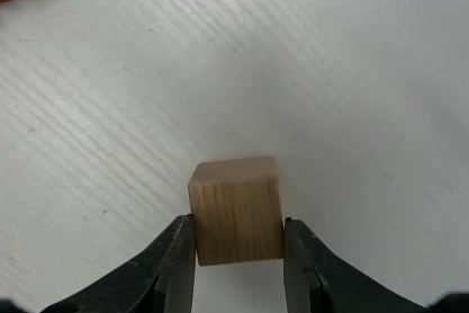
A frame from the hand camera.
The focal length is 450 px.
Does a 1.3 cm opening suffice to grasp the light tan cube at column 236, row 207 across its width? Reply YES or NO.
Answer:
NO.
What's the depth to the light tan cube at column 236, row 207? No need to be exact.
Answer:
That's 14 cm.
